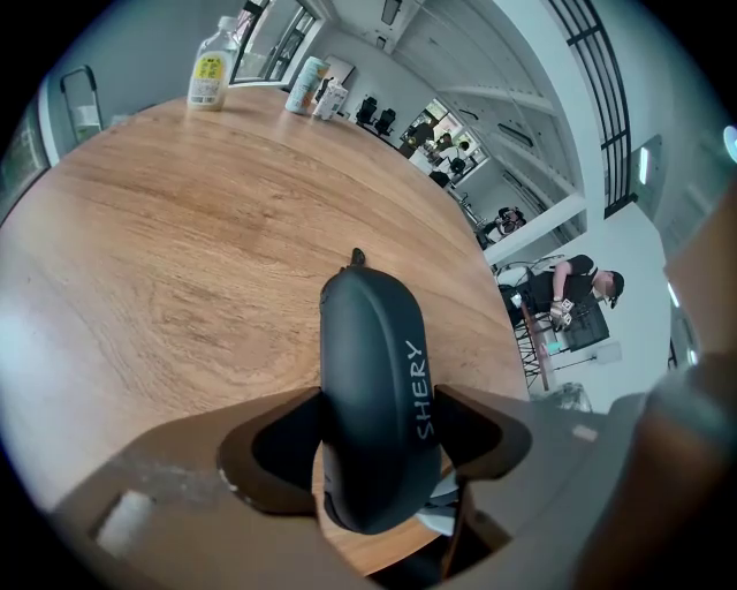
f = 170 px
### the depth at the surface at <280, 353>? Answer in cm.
10.0cm.

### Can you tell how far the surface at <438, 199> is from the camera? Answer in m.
0.506m.

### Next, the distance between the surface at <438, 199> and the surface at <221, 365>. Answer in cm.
63.7cm.

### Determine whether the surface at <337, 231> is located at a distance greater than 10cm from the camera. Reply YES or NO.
YES.

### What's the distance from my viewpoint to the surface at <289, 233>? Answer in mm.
141mm.

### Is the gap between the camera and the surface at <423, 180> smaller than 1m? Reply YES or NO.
YES.

